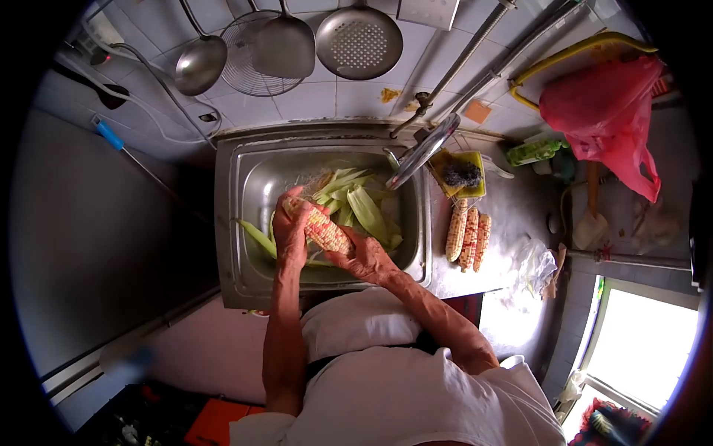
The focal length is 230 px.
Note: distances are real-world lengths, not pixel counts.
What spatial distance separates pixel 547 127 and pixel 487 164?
0.259 metres

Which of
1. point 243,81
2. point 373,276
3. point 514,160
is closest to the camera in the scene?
point 243,81

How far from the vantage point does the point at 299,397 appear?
0.945 feet

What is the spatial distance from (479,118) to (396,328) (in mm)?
558

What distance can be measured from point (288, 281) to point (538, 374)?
1344mm

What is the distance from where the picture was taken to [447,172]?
0.478 meters

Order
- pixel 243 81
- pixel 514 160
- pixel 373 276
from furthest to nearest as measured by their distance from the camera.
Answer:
pixel 514 160 → pixel 373 276 → pixel 243 81

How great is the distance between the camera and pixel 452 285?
0.675 meters

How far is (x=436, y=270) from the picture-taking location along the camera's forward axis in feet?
2.206

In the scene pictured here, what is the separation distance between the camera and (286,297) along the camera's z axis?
392 millimetres

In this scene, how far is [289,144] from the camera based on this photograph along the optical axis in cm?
60.6

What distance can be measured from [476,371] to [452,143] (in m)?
0.531

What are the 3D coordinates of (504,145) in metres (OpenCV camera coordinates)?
(0.557, -0.329, 0.701)

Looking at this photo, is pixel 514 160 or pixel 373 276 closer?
pixel 373 276

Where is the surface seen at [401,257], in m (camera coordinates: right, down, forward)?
(0.136, 0.083, 0.717)

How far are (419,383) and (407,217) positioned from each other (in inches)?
22.59

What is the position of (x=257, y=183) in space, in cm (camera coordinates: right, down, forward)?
(-33.3, -15.8, 68.8)

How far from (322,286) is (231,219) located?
33.5 cm

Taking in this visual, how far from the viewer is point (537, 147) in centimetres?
53.3

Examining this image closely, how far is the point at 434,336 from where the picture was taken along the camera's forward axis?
1.294 feet

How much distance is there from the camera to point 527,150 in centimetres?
58.5

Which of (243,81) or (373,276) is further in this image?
(373,276)
